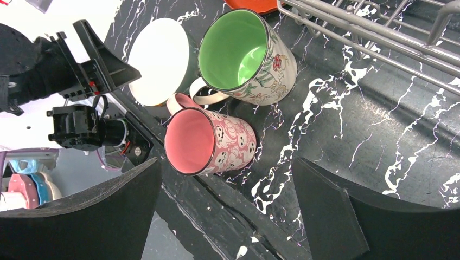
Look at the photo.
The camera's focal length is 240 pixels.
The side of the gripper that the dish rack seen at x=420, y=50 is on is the right.
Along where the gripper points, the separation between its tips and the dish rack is 0.057 metres.
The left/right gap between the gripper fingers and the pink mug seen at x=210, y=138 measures 0.021 metres left.
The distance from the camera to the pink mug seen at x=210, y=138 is 0.285 metres.
